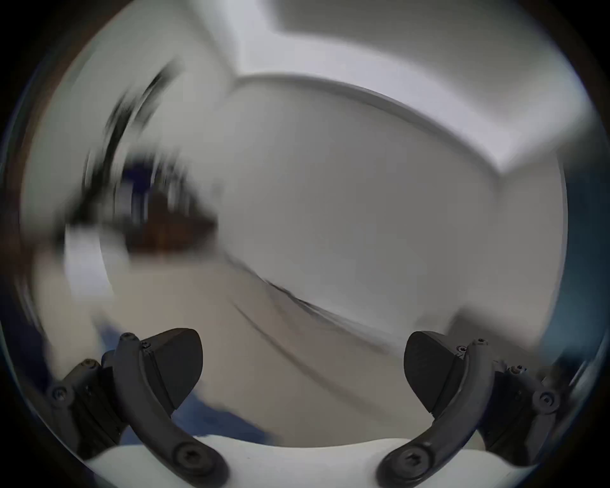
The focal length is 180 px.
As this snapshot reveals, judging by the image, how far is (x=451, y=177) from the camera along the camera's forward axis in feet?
2.93

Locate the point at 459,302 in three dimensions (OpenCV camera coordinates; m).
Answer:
(1.151, 0.430, 0.982)

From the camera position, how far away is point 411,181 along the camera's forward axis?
965mm

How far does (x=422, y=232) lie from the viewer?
99.6 centimetres

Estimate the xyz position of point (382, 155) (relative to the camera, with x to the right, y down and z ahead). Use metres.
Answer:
(0.481, -0.562, 0.977)

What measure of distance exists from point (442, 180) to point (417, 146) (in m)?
0.27

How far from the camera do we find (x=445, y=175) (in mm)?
902

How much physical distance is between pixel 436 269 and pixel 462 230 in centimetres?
33.8

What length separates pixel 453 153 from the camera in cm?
85.6

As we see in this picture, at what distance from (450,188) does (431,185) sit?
0.511 ft

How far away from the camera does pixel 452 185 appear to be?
0.90 m

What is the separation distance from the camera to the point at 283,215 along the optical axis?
45.48 inches

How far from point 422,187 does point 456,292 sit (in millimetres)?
791

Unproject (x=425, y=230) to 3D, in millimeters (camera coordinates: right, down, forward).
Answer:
(770, -90, 990)

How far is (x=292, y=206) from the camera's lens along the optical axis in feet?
3.73

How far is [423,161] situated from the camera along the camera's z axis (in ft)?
3.04

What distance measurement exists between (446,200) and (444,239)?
255 millimetres

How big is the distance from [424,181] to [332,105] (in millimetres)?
796
